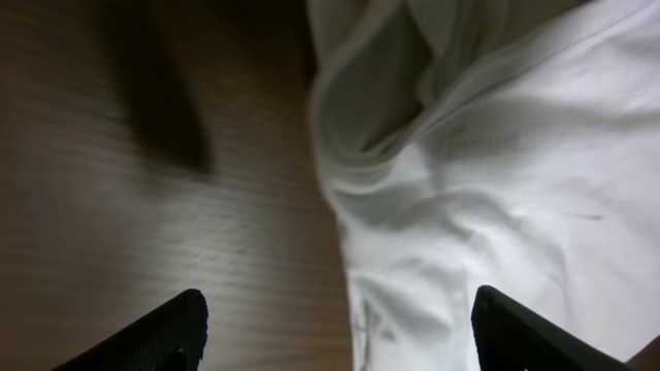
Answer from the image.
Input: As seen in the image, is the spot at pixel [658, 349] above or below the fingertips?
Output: below
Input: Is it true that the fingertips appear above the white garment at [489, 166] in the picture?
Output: no
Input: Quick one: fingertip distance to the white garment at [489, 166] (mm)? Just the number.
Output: 113
